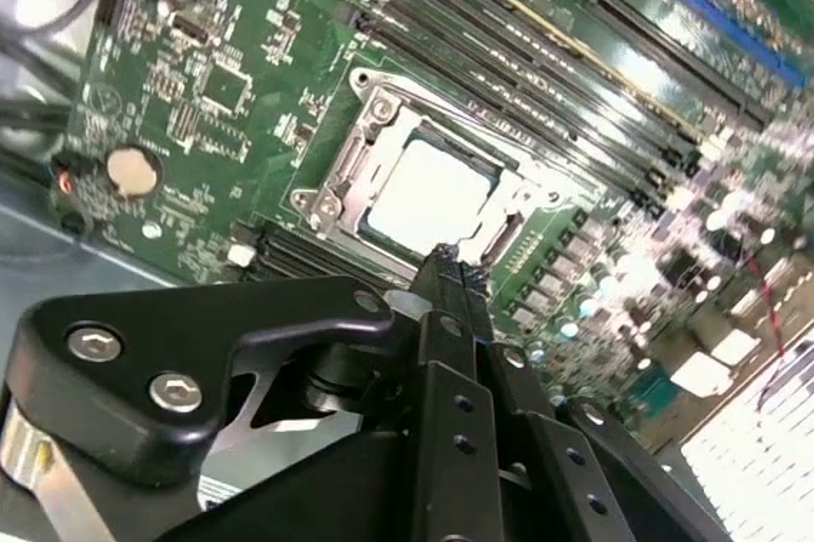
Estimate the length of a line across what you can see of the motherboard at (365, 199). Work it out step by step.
Real span ≈ 33.0 cm
Edges: (53, 199), (807, 199)
Span in pixels = 807 − 53 = 754 px
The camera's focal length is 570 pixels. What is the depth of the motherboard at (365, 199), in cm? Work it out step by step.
Depth = focal length × real span ÷ span in pixels = 570 × 33.0 ÷ 754 = 24.9 cm
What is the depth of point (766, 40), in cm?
19.9
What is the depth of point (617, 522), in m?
0.081
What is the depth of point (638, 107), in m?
0.224
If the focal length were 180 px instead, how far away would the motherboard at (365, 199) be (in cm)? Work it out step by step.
Depth = focal length × real span ÷ span in pixels = 180 × 33.0 ÷ 754 = 7.9 cm
